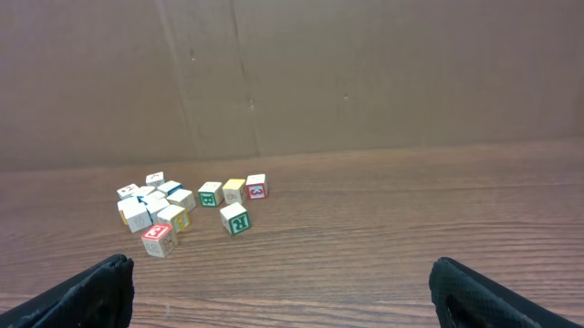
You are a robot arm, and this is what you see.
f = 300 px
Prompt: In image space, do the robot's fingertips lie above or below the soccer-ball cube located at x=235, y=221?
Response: below

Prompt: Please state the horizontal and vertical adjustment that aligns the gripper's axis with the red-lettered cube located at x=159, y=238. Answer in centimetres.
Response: left by 16.9 cm, then down by 17.5 cm

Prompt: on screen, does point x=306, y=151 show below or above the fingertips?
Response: above

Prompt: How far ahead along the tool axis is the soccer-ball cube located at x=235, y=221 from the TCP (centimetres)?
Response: 26.5 cm

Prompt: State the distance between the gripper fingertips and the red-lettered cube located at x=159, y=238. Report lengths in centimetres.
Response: 33.6 cm

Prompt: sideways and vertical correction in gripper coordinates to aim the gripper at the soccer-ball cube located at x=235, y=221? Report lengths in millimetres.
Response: left by 76 mm, then down by 172 mm

